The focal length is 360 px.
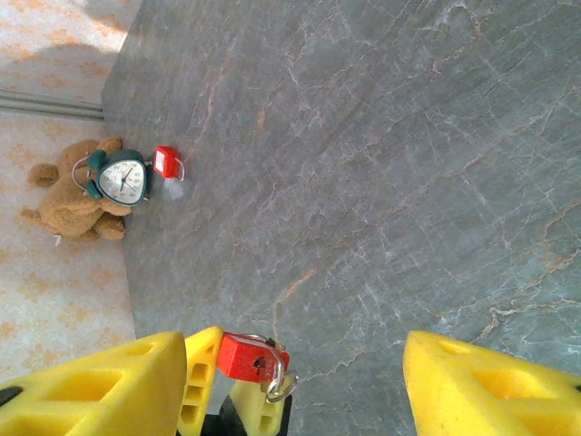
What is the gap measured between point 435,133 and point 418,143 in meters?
0.013

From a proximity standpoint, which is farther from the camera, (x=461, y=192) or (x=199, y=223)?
(x=199, y=223)

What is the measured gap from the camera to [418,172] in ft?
0.809

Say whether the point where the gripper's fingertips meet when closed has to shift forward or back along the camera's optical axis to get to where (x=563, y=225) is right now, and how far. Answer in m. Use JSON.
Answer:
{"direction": "forward", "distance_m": 0.094}

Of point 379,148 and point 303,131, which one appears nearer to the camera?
point 379,148

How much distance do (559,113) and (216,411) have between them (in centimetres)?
50.9

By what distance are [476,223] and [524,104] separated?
0.073 meters

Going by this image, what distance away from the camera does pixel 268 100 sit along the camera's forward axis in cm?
36.5

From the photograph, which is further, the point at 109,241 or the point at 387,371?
the point at 109,241

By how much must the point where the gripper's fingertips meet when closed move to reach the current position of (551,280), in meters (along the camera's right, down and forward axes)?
(0.141, 0.000, 0.099)

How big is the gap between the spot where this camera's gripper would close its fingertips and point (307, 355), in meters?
0.270

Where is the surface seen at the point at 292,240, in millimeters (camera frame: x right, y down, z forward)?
(-1, 25, 349)

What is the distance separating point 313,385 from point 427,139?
0.247m

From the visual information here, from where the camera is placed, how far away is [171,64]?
0.530 metres

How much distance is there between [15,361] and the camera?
65.9cm

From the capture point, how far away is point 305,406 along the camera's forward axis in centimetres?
35.0

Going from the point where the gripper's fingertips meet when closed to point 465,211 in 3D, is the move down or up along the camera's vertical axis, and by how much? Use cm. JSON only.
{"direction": "up", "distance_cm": 3.8}

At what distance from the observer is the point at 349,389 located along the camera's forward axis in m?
0.306

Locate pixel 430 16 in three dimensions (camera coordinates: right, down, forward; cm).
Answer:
(9.1, -13.2, 23.4)

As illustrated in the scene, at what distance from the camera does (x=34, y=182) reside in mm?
749

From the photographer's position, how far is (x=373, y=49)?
0.268 meters

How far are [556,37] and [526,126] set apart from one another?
4.6cm

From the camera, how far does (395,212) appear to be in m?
0.263

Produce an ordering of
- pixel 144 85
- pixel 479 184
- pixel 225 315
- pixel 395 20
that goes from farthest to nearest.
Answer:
1. pixel 144 85
2. pixel 225 315
3. pixel 395 20
4. pixel 479 184

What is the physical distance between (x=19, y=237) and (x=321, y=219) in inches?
27.74

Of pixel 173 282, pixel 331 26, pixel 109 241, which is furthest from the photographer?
pixel 109 241

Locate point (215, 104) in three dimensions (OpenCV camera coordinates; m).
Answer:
(-0.098, -0.139, 0.442)
